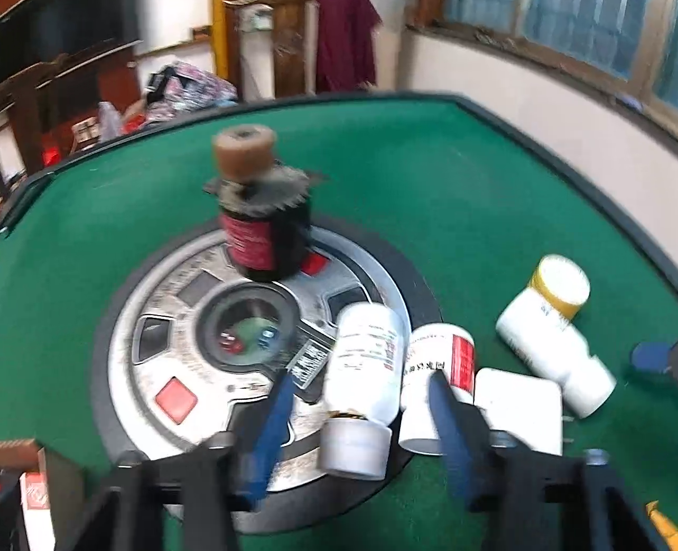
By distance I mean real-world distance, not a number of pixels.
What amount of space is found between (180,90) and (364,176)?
1538 millimetres

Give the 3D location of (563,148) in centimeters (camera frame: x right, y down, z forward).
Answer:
(81.9, -48.8, 93.2)

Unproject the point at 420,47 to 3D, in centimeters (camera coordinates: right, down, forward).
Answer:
(44.0, -132.6, 150.3)

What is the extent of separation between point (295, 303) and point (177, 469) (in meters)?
0.136

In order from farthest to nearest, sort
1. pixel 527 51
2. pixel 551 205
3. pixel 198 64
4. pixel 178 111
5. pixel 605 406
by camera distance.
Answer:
pixel 198 64 > pixel 178 111 > pixel 527 51 > pixel 551 205 > pixel 605 406

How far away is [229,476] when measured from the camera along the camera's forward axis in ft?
0.213

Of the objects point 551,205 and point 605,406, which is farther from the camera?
point 551,205

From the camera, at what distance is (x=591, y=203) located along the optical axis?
310mm

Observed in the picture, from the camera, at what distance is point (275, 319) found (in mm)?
188

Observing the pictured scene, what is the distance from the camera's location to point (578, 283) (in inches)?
6.64

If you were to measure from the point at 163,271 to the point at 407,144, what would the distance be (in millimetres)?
301

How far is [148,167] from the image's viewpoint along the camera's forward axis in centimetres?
33.7

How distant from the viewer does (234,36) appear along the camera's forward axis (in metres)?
1.451

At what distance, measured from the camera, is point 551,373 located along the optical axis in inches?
5.53

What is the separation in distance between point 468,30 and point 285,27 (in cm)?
94.4

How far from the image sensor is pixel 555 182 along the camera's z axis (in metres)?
0.334

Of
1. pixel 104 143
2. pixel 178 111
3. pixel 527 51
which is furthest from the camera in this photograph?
pixel 178 111

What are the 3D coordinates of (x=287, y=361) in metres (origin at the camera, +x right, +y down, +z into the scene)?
(-0.028, 0.046, 0.169)

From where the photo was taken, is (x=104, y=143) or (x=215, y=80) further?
(x=215, y=80)

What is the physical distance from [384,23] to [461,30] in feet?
1.443

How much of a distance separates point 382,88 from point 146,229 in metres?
1.859

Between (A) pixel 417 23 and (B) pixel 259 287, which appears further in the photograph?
(A) pixel 417 23

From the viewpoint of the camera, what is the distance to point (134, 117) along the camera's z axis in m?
1.423
